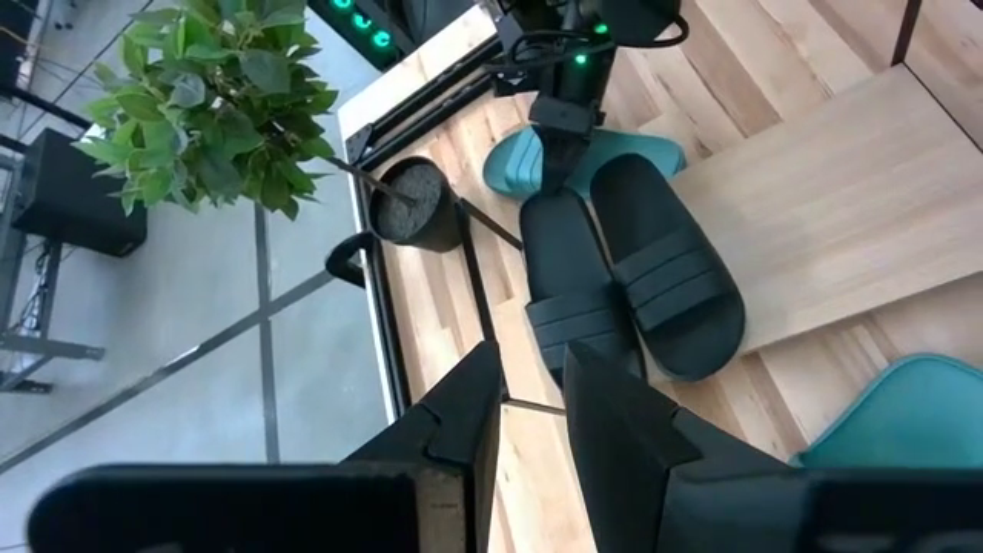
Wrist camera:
If the image were flipped top to bottom before planning, on which side, left or right, would the black slide seen at (670, 271) appear?
Answer: right
Is the teal slide seen at (513, 163)'s pixel column index in the image lower than the black slide seen at (670, 271)'s?
Answer: yes
In standard image coordinates, where y grows downward, which of the teal slide seen at (513, 163) or the black slide seen at (670, 271) has the larger y value?
Answer: the black slide
